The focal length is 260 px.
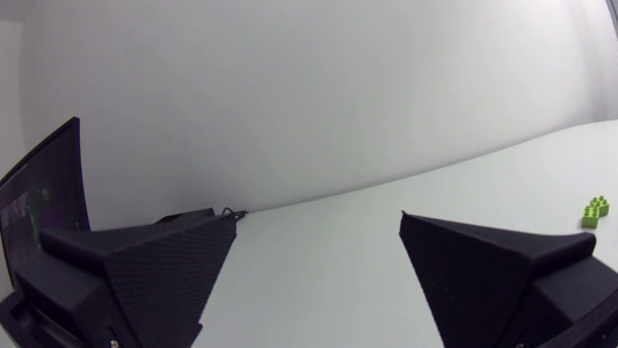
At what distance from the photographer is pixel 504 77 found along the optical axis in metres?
0.63

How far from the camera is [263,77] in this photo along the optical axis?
74.2 cm

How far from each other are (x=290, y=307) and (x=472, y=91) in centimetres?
75.8

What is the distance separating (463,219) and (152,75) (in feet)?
3.38

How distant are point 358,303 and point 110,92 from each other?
1.15 meters

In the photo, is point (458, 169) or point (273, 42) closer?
point (458, 169)

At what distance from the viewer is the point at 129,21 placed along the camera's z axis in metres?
0.73

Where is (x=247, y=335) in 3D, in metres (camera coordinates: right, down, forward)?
(-0.086, 0.227, 0.311)

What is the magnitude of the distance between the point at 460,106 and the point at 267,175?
647mm

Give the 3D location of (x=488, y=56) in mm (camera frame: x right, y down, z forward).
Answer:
(566, -357, 624)

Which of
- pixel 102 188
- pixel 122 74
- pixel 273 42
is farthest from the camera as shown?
pixel 102 188

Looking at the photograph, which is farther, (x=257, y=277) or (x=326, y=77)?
(x=326, y=77)

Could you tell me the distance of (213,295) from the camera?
1.411ft

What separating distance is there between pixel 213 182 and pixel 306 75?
47.5 centimetres

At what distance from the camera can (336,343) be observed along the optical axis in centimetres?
26.5

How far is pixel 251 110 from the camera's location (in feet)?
2.55

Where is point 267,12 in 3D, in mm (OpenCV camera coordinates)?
(-130, -484, 681)

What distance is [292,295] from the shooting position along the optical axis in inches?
15.21

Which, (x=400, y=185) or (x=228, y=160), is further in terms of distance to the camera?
(x=228, y=160)

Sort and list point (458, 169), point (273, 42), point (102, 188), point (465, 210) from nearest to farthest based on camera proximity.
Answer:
point (465, 210) < point (458, 169) < point (273, 42) < point (102, 188)

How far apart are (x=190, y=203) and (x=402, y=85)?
834 millimetres

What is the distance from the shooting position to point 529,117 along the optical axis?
25.65 inches

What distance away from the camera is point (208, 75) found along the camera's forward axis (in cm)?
76.3
